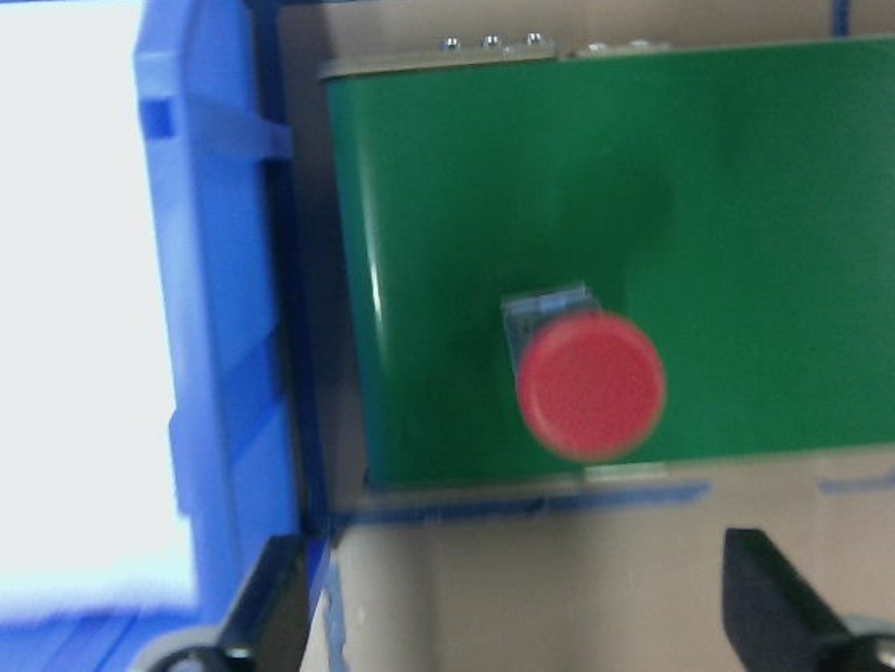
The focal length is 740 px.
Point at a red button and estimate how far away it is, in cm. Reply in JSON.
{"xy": [592, 375], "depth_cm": 21.1}
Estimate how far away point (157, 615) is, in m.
0.323
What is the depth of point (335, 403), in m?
0.341
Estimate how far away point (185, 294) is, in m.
0.190
